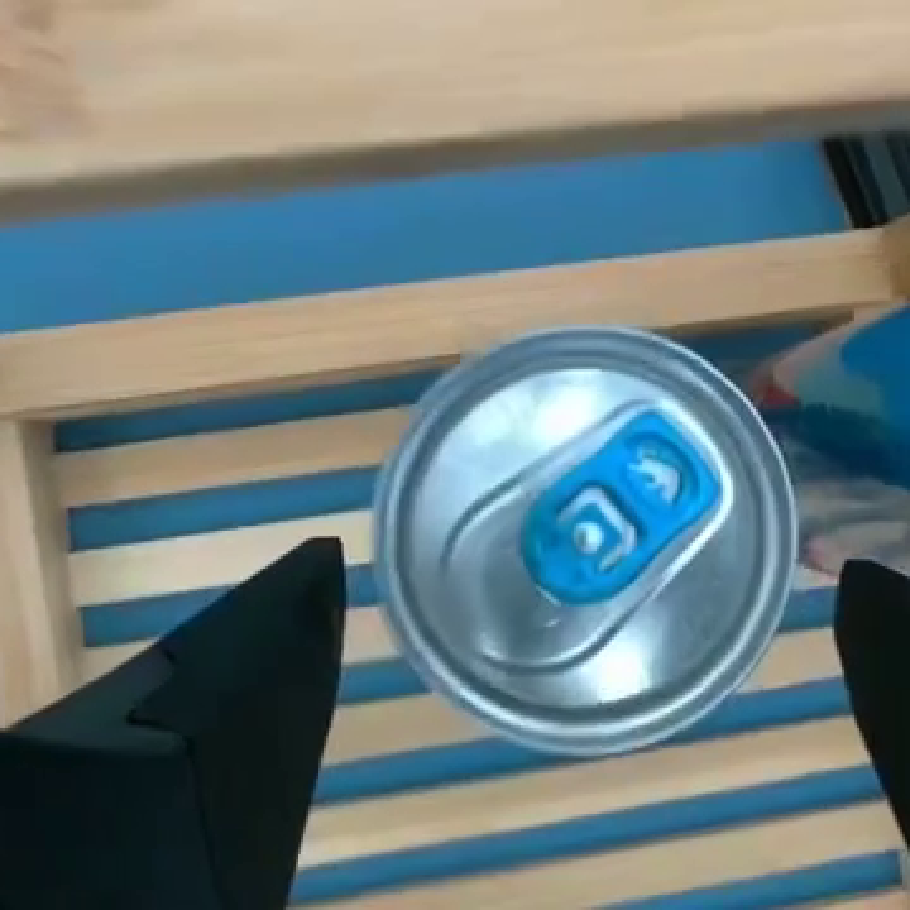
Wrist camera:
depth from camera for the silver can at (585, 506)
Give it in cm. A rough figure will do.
10cm.
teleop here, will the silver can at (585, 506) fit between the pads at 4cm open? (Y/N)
N.
